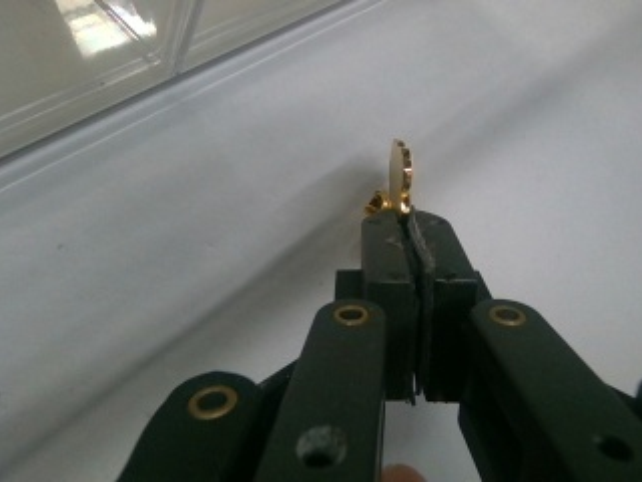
Q: Where along the depth axis is the point at <418, 316>, counting from the camera?
A: 5.1 inches
B: 3.2 inches
C: 8.0 inches
A: B
Q: Would you say the point at <211, 207> or the point at <211, 47> is farther from the camera?
A: the point at <211, 207>
B: the point at <211, 47>
A: B
Q: Looking at this photo, what's the depth of the point at <370, 133>?
A: 2.8 inches
B: 5.4 inches
A: B
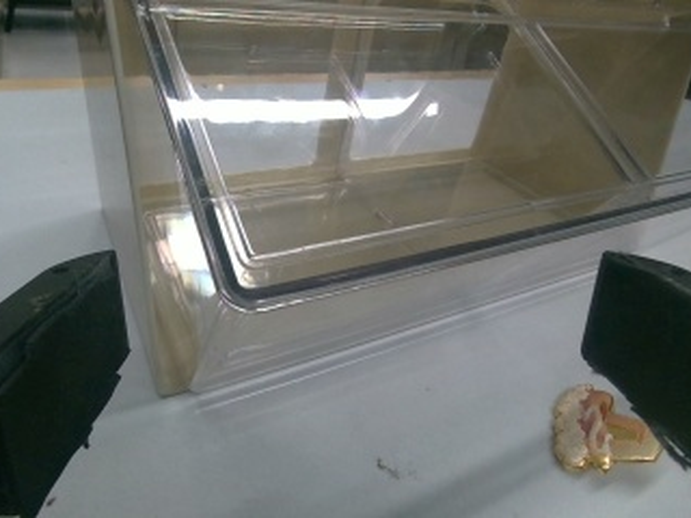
Q: Where along the depth axis is the point at <348, 406>, counting from the camera?
A: 6.3 inches
B: 3.2 inches
A: A
Q: Would you say the point at <52, 72> or the point at <65, 357> is farther from the camera?
A: the point at <52, 72>
B: the point at <65, 357>
A: A
Q: Looking at this photo, what's the depth of the point at <519, 143>?
A: 7.5 inches
B: 12.7 inches
A: B
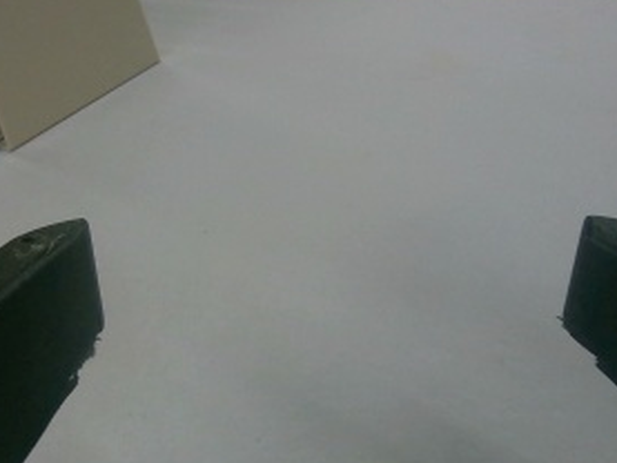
Q: Where along the depth axis is the point at <395, 350>, counting from the camera?
A: 2.9 inches
B: 5.9 inches
C: 1.4 inches
A: B
Q: Would you say the point at <324, 355> or the point at <10, 72> is farther from the camera?
A: the point at <324, 355>
B: the point at <10, 72>
A: B
Q: Looking at this photo, what's the depth of the point at <426, 192>?
A: 15.3 inches
B: 8.0 inches
C: 29.3 inches
D: 56.1 inches
A: B
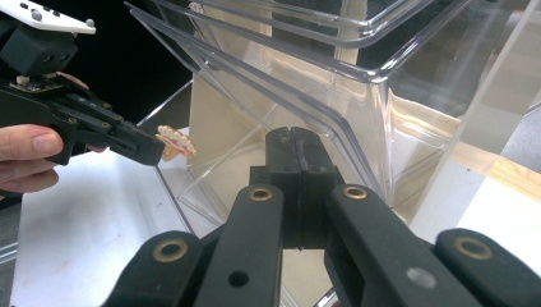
Q: Where along the depth axis is the point at <120, 225>, counting from the camera?
A: 17.6 inches
B: 4.7 inches
C: 7.3 inches
D: 11.3 inches
A: D
Q: Would you say the point at <103, 287> or the point at <15, 27> is farther from the camera?
A: the point at <103, 287>
B: the point at <15, 27>
A: A
Q: Looking at this photo, what's the depth of the point at <280, 211>?
A: 2.7 inches
B: 5.2 inches
A: A
